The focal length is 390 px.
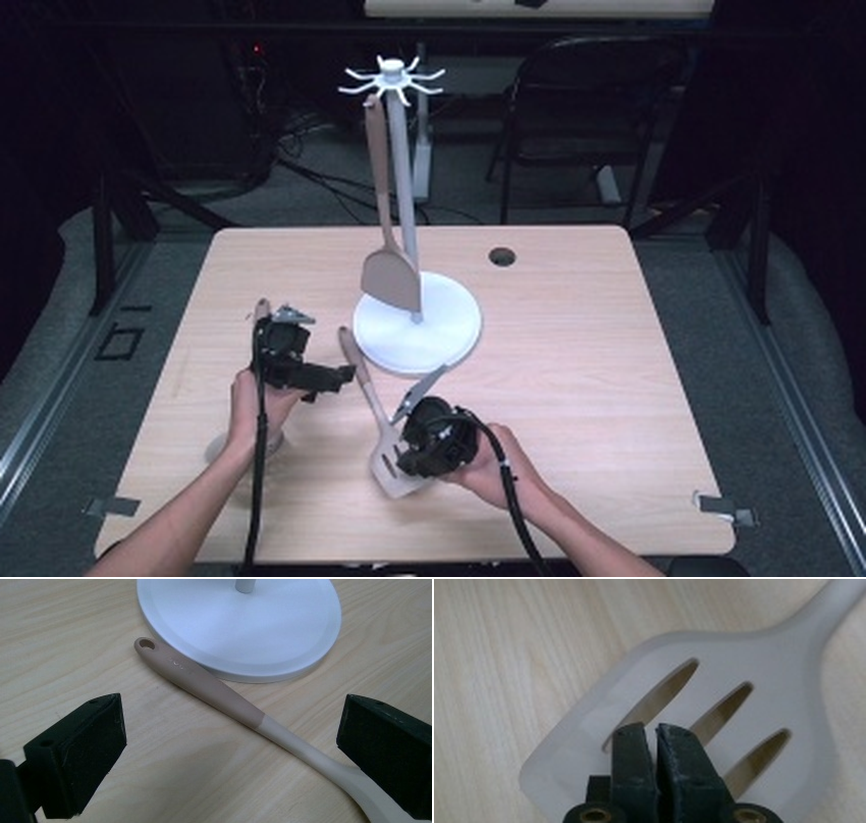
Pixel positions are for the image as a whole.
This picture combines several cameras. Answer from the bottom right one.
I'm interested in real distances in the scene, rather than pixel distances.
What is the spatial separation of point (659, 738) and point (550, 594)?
111 mm

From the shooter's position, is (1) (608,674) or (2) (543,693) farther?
(2) (543,693)

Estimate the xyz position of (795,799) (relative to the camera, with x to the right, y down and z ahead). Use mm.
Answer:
(47, 32, 127)

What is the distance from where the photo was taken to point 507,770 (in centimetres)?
15.7

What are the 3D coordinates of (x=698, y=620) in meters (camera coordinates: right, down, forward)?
(0.020, -0.033, 0.168)

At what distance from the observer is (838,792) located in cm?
14.2

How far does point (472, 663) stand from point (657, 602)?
88mm

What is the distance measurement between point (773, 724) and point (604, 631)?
0.271 ft

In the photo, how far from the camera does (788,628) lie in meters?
0.16

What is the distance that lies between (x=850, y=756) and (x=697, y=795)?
97 mm

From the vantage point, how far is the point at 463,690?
170 millimetres

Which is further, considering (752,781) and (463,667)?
(463,667)

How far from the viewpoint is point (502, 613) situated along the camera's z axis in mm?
179

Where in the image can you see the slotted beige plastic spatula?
(704,724)

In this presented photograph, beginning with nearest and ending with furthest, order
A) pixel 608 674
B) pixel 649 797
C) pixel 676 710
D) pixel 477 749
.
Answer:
pixel 649 797 < pixel 676 710 < pixel 608 674 < pixel 477 749

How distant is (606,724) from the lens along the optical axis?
0.12m

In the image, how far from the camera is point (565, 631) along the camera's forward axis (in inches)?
6.82

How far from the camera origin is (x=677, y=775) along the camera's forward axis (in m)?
0.08
